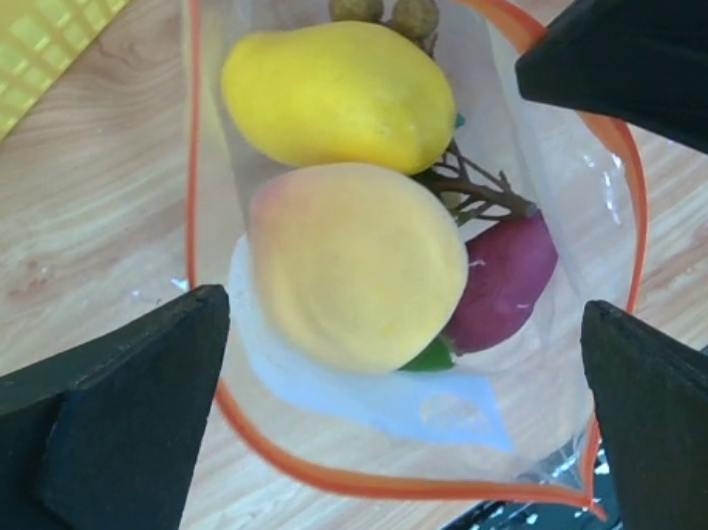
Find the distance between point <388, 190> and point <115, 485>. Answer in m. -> 0.135 meters
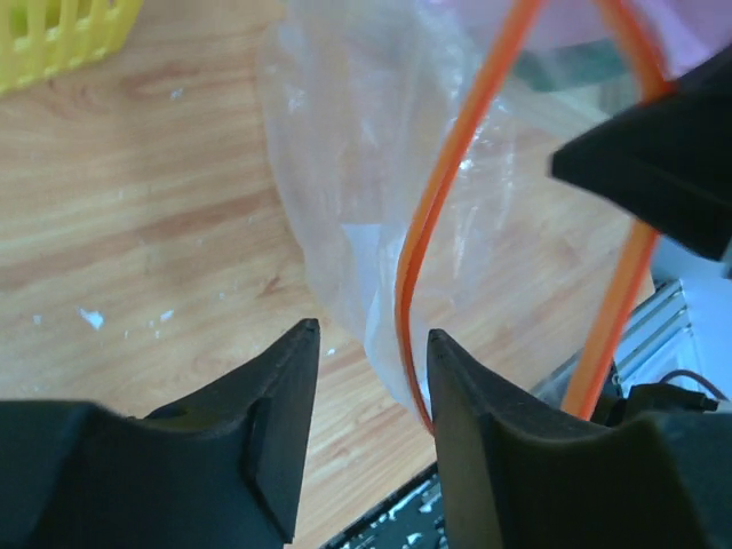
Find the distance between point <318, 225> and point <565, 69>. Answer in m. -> 0.249 meters
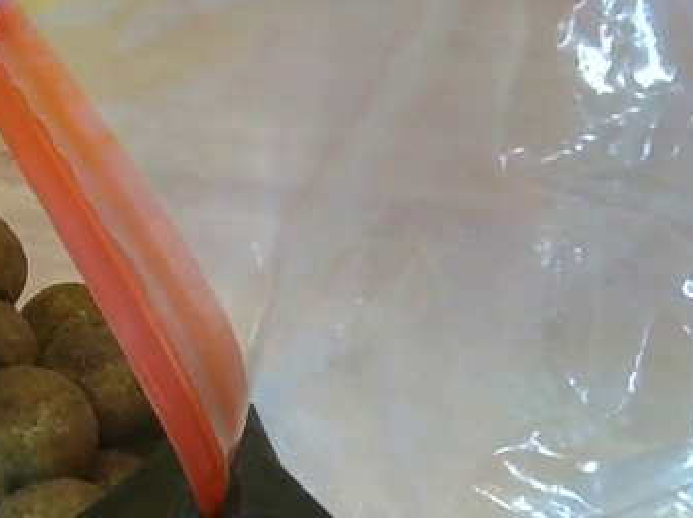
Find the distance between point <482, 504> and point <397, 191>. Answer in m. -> 0.130 meters
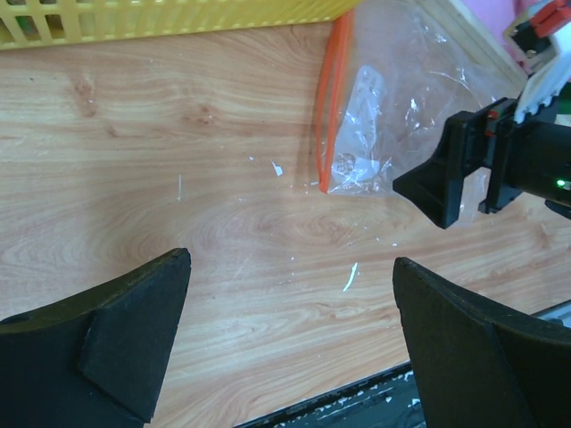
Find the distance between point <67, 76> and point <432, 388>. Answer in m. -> 0.302 meters
